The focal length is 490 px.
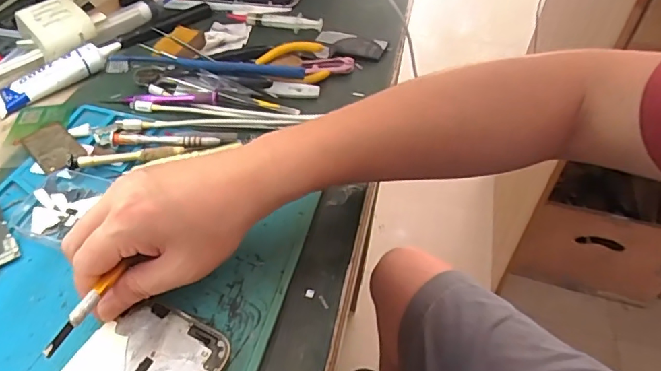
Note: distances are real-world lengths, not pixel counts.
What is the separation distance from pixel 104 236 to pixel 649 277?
1.188m

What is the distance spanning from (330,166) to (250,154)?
50 millimetres

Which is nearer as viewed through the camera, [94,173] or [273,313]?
[273,313]

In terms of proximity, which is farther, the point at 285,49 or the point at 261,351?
the point at 285,49

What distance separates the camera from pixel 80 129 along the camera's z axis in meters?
0.409

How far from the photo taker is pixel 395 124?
0.322m

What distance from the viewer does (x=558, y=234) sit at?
1127mm

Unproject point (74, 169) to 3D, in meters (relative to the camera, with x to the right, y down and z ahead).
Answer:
(-0.206, -0.012, 0.370)

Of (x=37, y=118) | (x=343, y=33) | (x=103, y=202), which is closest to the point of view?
(x=103, y=202)

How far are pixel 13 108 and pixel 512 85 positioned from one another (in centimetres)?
43.2

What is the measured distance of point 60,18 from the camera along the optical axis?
0.465 m

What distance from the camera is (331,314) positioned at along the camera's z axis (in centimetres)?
31.7

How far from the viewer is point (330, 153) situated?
0.306 meters

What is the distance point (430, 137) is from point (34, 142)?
327 mm

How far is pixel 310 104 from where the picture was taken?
46.4 centimetres

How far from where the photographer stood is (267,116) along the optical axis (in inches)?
17.37

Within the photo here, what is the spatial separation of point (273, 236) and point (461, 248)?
0.966 metres

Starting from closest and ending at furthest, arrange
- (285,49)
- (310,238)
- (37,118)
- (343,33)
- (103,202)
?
(103,202), (310,238), (37,118), (285,49), (343,33)

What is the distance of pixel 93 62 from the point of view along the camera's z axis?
465 millimetres

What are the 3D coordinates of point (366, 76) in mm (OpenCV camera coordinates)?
(34, -110, 499)

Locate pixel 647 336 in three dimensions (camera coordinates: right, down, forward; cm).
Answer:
(65.0, 31.0, 119.8)

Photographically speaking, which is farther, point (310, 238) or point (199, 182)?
point (310, 238)

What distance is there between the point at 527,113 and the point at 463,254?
38.04 inches
